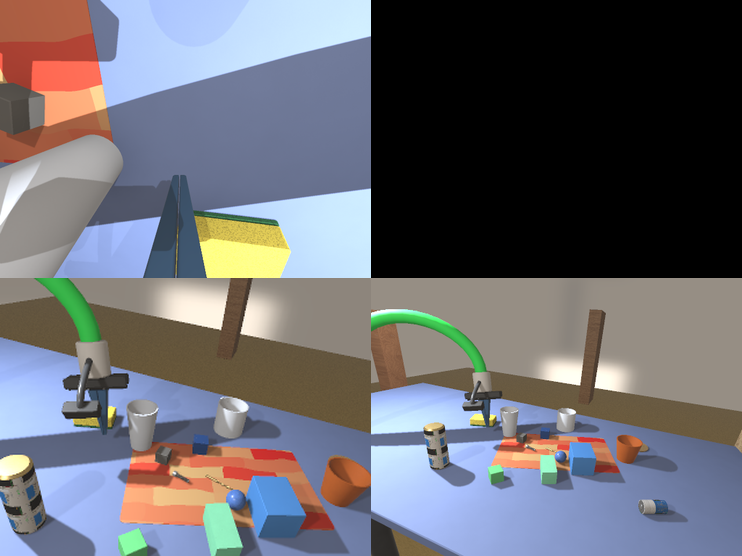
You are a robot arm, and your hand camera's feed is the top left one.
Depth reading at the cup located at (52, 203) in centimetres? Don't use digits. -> Nine centimetres
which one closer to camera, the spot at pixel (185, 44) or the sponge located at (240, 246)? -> The spot at pixel (185, 44)
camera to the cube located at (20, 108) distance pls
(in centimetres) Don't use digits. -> Thirteen centimetres
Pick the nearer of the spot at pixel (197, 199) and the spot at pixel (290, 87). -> The spot at pixel (290, 87)
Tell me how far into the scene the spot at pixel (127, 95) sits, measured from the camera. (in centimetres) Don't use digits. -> Fourteen centimetres
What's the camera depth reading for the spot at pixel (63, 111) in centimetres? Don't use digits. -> Fifteen centimetres
